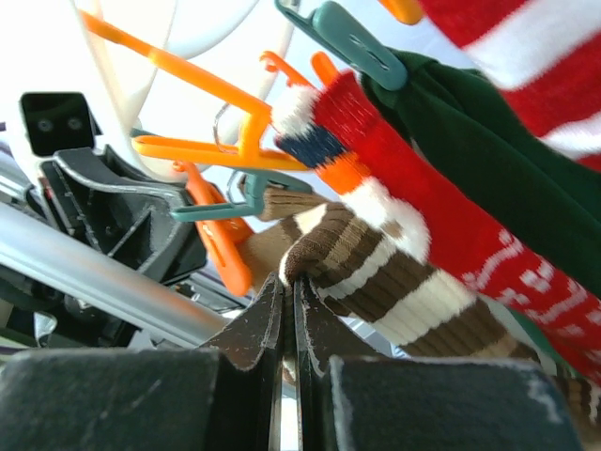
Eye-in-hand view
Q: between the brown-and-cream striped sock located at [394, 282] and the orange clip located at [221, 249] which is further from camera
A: the orange clip
